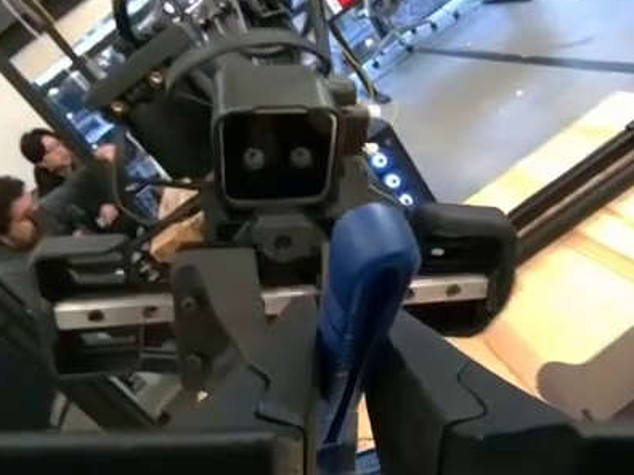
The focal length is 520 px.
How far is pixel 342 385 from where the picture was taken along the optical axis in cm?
8.9

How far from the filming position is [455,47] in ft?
14.356

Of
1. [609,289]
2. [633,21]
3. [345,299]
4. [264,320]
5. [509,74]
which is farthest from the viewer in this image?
[509,74]

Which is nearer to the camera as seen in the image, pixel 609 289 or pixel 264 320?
pixel 264 320

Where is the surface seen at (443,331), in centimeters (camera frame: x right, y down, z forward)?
(5.5, 4.1, 23.2)

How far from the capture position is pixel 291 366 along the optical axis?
7.5cm

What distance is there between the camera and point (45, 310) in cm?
18.7

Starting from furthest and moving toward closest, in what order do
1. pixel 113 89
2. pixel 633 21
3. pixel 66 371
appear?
pixel 633 21
pixel 113 89
pixel 66 371

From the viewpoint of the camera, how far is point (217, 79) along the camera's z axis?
0.193 meters

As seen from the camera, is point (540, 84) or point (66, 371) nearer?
point (66, 371)

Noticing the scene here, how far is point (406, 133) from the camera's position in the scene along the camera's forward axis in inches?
139.58

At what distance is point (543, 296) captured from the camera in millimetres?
551

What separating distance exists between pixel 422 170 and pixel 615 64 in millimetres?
1081

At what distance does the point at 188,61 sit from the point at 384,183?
2.195 metres

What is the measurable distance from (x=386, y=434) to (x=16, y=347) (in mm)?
544

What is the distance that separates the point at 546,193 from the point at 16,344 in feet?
2.041

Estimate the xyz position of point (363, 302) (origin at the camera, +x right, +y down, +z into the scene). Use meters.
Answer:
(0.006, 0.009, 0.071)

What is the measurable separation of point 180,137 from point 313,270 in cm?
9.7

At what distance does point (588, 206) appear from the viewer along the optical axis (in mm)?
602

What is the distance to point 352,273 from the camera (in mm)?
69

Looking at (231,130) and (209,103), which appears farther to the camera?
(209,103)

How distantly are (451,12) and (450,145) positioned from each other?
2.057 meters

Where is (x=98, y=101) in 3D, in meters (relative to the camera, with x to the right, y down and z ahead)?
(-0.101, -0.063, 0.240)
